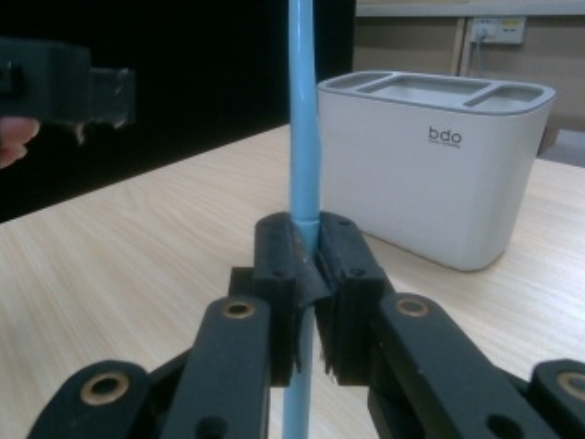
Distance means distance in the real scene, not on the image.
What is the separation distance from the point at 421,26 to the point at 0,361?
5.762ft

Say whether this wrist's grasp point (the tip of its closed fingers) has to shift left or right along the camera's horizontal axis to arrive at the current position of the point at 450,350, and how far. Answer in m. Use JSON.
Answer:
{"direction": "right", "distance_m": 0.022}

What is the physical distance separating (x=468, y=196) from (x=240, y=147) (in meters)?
0.342

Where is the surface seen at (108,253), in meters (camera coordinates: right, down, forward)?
(-0.154, 0.028, 0.323)

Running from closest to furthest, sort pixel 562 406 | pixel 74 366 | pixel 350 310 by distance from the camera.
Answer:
pixel 562 406 < pixel 350 310 < pixel 74 366

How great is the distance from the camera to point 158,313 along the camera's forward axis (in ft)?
0.845

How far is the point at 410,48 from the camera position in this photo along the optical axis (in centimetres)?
167.4

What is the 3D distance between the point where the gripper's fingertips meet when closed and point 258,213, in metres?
0.259

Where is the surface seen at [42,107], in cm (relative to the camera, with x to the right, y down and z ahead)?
(-7.6, -3.4, 11.5)

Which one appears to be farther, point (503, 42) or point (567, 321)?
point (503, 42)

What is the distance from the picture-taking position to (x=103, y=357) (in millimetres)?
228

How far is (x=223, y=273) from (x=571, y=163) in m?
2.142

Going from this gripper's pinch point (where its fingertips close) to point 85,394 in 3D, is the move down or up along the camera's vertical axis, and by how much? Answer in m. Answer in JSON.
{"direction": "down", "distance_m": 0.017}

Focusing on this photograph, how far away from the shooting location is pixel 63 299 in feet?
0.901

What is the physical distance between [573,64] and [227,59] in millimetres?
1172

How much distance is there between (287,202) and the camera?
0.387m

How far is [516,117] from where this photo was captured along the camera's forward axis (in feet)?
0.728

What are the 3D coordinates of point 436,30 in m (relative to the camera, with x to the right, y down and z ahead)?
(0.552, -0.733, 1.569)

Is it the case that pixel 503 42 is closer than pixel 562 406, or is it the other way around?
pixel 562 406

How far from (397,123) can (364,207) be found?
3.00 inches

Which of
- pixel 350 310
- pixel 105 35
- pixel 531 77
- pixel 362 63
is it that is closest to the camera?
pixel 350 310

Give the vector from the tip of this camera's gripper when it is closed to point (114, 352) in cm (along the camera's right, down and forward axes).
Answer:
(-10.8, 7.3, 11.9)

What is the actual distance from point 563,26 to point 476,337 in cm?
147.8

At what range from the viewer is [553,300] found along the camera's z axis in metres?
0.254

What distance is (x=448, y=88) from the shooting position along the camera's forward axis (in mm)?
303

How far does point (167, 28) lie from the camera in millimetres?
712
